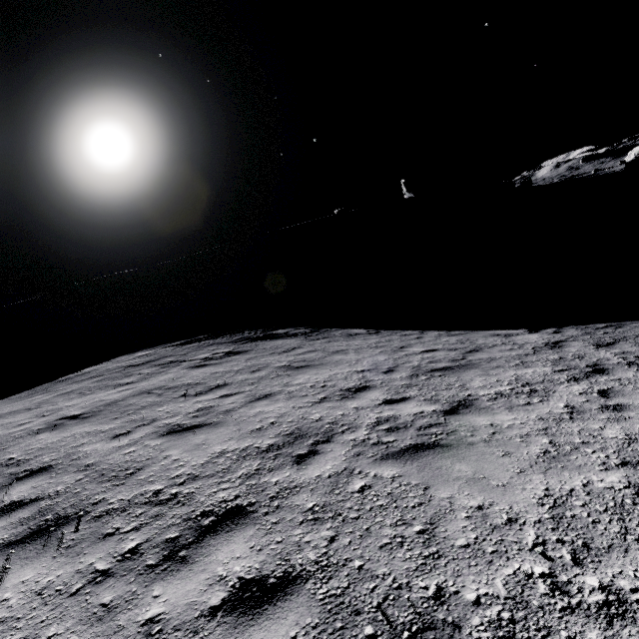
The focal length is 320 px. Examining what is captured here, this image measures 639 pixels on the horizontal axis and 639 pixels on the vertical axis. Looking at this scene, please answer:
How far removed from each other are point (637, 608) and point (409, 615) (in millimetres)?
1381

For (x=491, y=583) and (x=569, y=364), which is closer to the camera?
(x=491, y=583)

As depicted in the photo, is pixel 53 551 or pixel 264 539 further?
pixel 53 551

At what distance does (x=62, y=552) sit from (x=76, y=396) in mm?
8800

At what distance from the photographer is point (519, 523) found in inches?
109

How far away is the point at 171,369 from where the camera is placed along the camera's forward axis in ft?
38.7

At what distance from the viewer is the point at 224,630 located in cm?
222

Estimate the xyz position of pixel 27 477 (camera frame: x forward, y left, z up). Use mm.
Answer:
(5121, 4681, -2537)

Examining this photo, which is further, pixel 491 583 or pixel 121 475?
pixel 121 475

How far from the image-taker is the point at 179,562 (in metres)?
2.88

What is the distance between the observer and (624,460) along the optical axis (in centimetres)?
341

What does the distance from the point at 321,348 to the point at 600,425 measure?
8.46 metres

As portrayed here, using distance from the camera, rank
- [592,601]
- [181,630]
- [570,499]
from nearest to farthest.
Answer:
[592,601] < [181,630] < [570,499]

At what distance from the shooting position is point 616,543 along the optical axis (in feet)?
8.01

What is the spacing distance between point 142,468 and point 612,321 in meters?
13.3

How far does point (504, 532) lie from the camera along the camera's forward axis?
8.83 feet

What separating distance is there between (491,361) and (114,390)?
36.2 ft

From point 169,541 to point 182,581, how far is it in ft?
1.94

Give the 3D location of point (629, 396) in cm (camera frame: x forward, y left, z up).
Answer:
(492, -478, -119)

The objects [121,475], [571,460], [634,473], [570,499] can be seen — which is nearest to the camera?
[570,499]

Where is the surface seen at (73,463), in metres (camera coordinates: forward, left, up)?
(5.33, 4.11, -2.41)

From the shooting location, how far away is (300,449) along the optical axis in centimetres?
467

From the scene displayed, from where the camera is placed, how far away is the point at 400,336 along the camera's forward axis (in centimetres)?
1227
